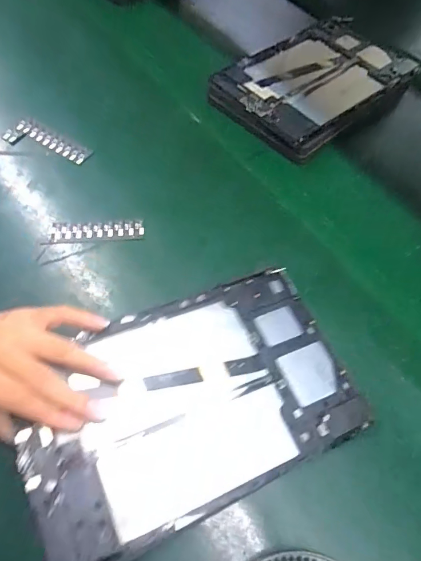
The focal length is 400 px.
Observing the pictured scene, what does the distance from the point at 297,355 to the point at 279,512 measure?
0.371 ft

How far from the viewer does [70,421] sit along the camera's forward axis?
256 mm

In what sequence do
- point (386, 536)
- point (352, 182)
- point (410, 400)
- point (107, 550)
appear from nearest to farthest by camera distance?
1. point (107, 550)
2. point (386, 536)
3. point (410, 400)
4. point (352, 182)

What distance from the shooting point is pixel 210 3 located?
2.466 ft

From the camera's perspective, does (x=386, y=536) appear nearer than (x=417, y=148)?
Yes

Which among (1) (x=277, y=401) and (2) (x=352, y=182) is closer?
(1) (x=277, y=401)

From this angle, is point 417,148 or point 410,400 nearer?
point 410,400

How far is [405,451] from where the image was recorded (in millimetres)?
297

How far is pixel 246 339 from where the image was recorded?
0.31 metres

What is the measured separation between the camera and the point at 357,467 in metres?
0.29

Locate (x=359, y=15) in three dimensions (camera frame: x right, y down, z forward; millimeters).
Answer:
(370, -659, 1030)

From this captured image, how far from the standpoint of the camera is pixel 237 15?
0.76 metres

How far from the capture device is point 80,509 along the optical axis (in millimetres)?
242

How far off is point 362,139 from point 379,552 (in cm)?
43.5

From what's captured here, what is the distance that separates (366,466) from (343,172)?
30.2 centimetres

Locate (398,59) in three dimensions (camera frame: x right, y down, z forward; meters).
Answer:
(0.244, -0.287, 0.537)

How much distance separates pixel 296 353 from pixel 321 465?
8.5 cm

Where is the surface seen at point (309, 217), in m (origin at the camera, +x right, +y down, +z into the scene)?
(0.115, -0.073, 0.467)

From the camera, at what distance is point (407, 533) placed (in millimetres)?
266

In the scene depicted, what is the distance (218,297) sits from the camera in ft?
1.07

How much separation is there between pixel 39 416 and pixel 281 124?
1.241ft

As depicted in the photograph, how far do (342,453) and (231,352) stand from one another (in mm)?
112

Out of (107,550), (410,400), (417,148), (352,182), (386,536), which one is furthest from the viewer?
(417,148)
